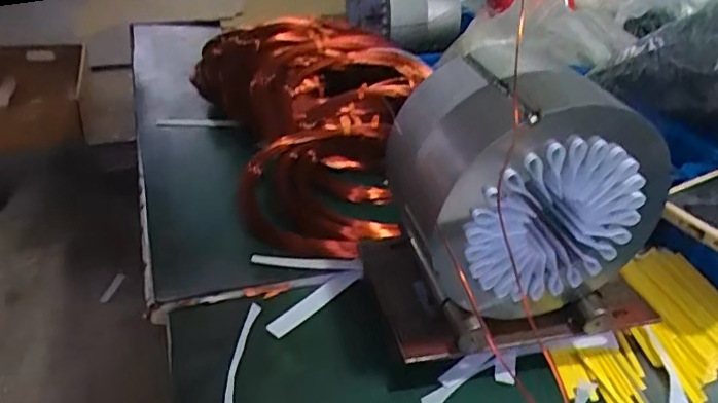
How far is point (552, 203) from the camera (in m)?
0.335
